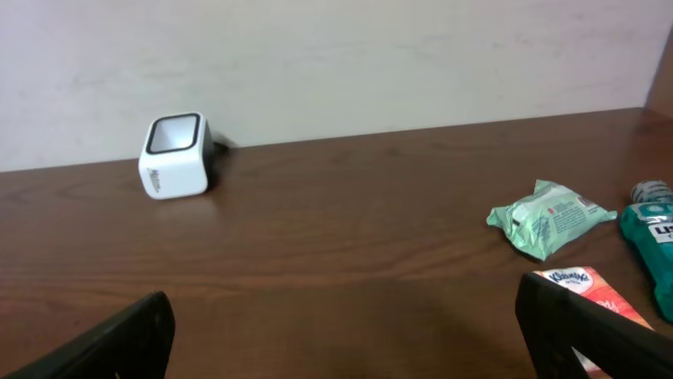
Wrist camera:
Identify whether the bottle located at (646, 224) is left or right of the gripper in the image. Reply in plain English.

I'd say right.

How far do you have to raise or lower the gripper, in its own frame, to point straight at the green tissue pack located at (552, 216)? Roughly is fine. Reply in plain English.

The gripper should go 0.09 m down.

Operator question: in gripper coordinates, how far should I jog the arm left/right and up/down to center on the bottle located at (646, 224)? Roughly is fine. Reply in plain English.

You'd move 0.28 m to the right and 0.08 m down.

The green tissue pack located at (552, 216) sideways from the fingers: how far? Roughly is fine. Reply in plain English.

About 0.21 m to the right, I think.

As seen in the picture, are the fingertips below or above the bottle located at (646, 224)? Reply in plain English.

The fingertips appear below the bottle located at (646, 224) in the picture.

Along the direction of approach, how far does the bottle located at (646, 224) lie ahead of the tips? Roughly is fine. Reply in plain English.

Looks like 0.19 m.

